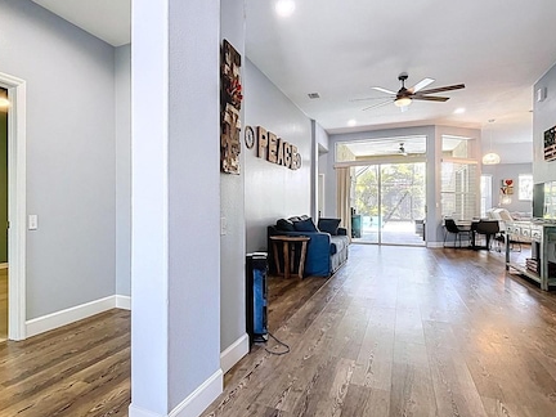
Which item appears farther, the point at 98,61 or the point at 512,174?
the point at 512,174

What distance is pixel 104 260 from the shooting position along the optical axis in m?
3.63

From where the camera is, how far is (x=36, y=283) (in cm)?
290

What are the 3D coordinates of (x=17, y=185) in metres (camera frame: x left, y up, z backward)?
(2.19, 0.19, -2.75)

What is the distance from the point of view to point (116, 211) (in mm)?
3790

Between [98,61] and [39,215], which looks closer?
[39,215]

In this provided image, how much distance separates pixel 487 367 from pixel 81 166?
147 inches

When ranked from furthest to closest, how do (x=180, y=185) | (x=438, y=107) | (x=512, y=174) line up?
1. (x=512, y=174)
2. (x=438, y=107)
3. (x=180, y=185)

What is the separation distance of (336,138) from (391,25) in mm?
6094

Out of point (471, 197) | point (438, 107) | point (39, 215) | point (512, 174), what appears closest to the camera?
point (39, 215)

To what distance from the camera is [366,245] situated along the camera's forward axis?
33.0 feet

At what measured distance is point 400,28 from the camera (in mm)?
4416

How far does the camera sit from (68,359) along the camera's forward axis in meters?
2.42

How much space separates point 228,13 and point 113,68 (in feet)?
6.70

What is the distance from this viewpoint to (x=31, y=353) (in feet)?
8.21

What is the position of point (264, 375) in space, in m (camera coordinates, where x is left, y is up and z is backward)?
(0.10, -1.06, -2.28)

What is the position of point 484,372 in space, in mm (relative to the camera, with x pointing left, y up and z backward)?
(-1307, -1055, -2461)

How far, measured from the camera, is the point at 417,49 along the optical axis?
5032mm

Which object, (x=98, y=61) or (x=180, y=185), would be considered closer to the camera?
(x=180, y=185)

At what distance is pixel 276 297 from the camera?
4.19 metres

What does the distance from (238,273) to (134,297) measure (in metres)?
0.95

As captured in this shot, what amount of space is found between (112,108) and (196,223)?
2.62 m

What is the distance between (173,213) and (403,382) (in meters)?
1.75
